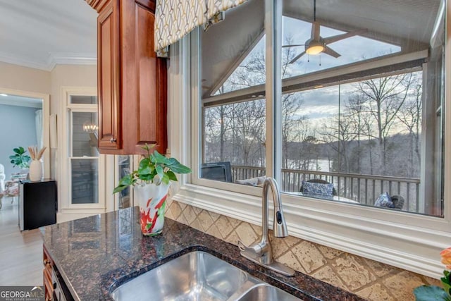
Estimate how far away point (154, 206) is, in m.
1.172
